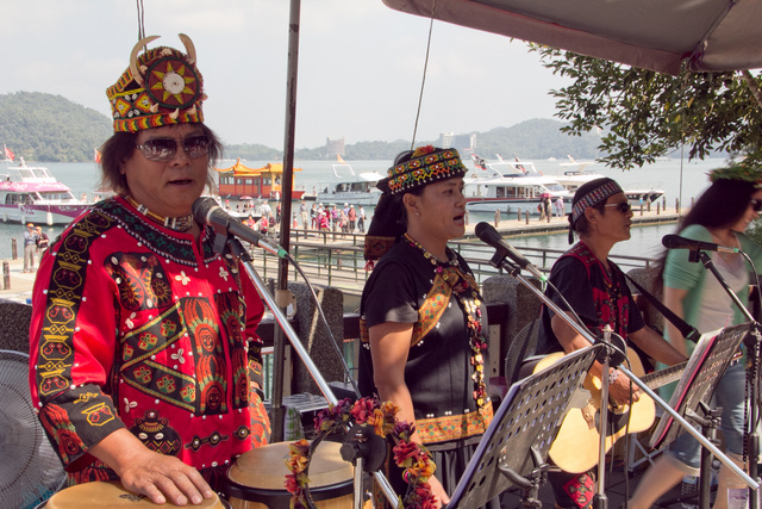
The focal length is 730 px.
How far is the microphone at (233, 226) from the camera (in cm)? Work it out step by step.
Edges: (191, 208), (287, 253)
Actual size across the view ≈ 27.1 cm
Apparent size = √((287 - 191)² + (253 - 208)²) = 106 px
Distance from the camera = focal length · actual size / apparent size = 730 · 27.1 / 106 = 186.6 cm
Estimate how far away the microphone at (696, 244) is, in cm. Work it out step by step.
Edges: (661, 243), (739, 248)
Actual size across the view ≈ 38.6 cm
Apparent size = √((739 - 661)² + (248 - 243)²) = 78 px
Distance from the camera = focal length · actual size / apparent size = 730 · 38.6 / 78 = 361.3 cm
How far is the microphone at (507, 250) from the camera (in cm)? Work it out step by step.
Edges: (478, 223), (543, 282)
Actual size across the view ≈ 32.0 cm
Apparent size = √((543 - 478)² + (282 - 223)²) = 88 px
Distance from the camera = focal length · actual size / apparent size = 730 · 32.0 / 88 = 265.5 cm
